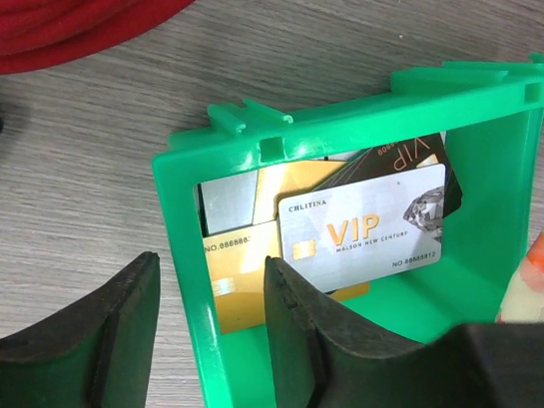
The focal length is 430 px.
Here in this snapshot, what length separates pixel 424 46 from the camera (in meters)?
0.22

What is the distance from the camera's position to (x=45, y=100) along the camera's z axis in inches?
6.81

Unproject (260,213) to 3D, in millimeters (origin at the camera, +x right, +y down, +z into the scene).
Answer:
(-6, 5, 197)

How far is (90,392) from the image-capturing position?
0.07m

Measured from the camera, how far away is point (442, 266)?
0.802 feet

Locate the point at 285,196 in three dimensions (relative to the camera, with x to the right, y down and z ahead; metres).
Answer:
(0.006, -0.004, 0.199)

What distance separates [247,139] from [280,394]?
6.9cm

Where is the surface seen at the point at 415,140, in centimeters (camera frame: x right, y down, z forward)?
(6.5, -2.9, 20.9)

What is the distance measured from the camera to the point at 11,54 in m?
0.15

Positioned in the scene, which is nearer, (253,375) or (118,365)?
(118,365)

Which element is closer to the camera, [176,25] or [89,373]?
[89,373]

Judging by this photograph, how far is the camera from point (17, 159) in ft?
0.58

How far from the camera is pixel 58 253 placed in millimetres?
195

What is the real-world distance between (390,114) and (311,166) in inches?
2.55

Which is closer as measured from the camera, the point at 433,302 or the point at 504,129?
the point at 504,129

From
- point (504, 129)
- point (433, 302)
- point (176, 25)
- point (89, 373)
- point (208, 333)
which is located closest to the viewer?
point (89, 373)

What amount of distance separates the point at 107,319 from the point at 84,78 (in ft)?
0.42

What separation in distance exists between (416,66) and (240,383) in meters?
0.17

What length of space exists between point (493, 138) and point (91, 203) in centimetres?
18.6

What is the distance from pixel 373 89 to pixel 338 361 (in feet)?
0.59

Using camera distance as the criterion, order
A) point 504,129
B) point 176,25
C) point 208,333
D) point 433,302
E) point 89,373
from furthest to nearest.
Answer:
point 433,302 → point 504,129 → point 176,25 → point 208,333 → point 89,373

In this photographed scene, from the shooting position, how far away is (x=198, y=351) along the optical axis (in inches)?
5.66

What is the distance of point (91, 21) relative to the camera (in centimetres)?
13.9
